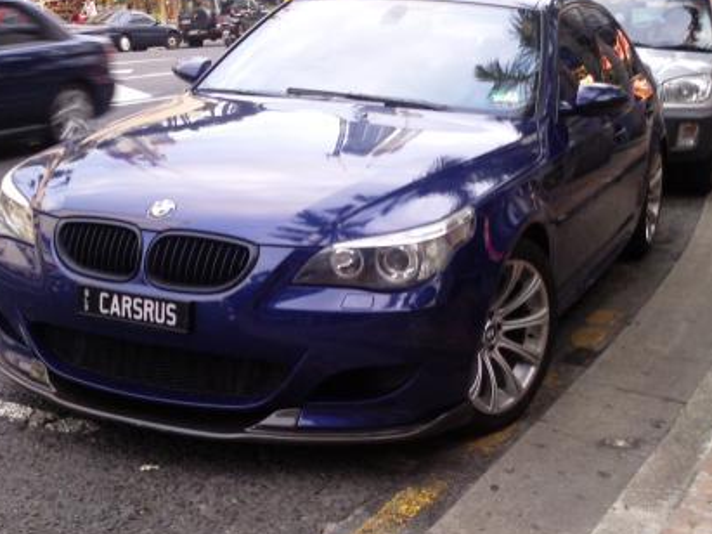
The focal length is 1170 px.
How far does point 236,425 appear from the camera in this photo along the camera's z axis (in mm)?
3901

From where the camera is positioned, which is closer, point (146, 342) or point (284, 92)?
point (146, 342)

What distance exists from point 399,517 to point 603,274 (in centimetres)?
292

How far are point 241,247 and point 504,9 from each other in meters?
2.34

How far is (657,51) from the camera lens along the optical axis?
33.0 feet

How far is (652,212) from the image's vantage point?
294 inches

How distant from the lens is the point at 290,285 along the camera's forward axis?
3763 millimetres

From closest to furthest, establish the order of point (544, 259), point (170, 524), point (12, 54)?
point (170, 524) → point (544, 259) → point (12, 54)

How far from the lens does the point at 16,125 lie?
10.5 metres

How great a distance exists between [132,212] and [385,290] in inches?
35.6

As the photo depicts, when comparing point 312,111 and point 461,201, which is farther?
point 312,111

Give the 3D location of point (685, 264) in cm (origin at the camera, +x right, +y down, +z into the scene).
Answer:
(205, -2, 725)

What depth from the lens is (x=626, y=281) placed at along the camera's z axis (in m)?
6.85

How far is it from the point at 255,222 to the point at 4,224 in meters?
1.09

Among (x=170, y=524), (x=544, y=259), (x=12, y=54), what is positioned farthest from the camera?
(x=12, y=54)

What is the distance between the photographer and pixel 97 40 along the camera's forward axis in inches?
463

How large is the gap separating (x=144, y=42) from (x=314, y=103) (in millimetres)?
34191

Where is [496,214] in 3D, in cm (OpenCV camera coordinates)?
(50, -19, 420)

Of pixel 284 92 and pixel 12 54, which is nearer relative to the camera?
pixel 284 92

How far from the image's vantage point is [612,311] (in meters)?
6.22

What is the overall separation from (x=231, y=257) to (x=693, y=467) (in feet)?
5.81

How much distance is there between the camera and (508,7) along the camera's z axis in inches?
219

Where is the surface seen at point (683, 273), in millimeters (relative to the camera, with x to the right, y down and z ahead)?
(1972, 37, 7025)
